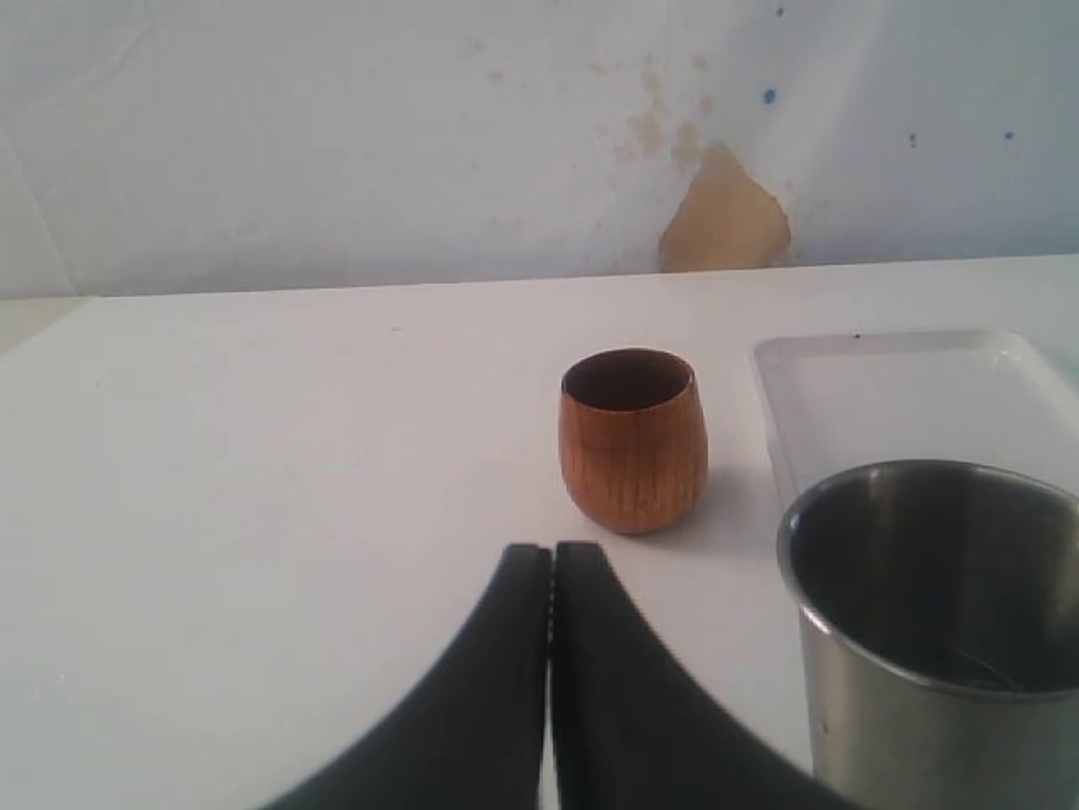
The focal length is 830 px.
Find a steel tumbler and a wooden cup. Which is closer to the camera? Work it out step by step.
Steel tumbler: at (936, 626), depth ≈ 28.2 cm
Wooden cup: at (628, 439), depth ≈ 38.2 cm
Comparison: 28.2 < 38.2
Closer: steel tumbler
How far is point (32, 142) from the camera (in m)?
0.794
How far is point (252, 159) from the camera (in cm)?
76.8
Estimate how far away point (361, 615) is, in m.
0.388
